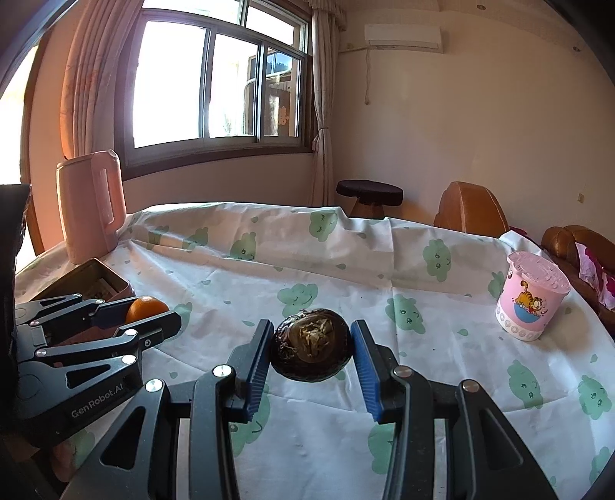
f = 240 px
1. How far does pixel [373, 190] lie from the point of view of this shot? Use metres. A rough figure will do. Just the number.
1.82
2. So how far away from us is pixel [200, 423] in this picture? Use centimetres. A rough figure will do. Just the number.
5
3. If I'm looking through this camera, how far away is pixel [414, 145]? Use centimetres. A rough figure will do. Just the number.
191
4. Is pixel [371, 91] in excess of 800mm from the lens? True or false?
True.
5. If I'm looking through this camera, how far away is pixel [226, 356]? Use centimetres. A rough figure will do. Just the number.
19
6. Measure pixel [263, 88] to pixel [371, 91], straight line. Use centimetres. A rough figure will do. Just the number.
114
